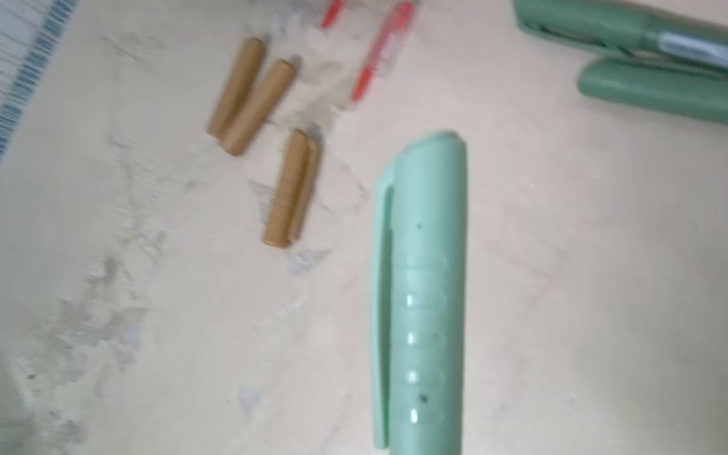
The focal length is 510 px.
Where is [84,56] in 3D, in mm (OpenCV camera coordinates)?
(-219, -126, 450)

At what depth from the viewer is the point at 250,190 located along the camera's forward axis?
299 mm

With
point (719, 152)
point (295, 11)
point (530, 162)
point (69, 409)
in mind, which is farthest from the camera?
point (69, 409)

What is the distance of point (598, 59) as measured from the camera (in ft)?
0.65

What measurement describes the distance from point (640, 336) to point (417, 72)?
0.15 m

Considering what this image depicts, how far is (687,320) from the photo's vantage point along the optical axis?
0.519ft

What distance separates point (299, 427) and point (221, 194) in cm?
13.7

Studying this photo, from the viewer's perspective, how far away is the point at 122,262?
35.3 centimetres

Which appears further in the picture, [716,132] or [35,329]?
[35,329]

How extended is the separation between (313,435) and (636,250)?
15.6 cm

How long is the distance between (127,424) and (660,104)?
0.31m

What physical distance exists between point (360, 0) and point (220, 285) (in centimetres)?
16.3

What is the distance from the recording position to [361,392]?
224 millimetres

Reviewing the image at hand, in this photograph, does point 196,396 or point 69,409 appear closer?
point 196,396

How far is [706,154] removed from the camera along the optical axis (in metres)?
0.17

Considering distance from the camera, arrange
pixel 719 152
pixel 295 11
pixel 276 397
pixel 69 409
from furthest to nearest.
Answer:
pixel 69 409 → pixel 295 11 → pixel 276 397 → pixel 719 152

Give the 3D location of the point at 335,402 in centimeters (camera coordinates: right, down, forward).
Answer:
(-1.2, 7.4, 23.1)

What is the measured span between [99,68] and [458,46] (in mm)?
312

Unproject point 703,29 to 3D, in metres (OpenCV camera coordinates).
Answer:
(0.117, -0.063, 0.169)

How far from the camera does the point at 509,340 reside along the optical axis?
0.19 m

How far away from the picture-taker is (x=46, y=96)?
47.4 centimetres

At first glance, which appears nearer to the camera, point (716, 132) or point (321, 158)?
point (716, 132)

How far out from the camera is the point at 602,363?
0.17 m
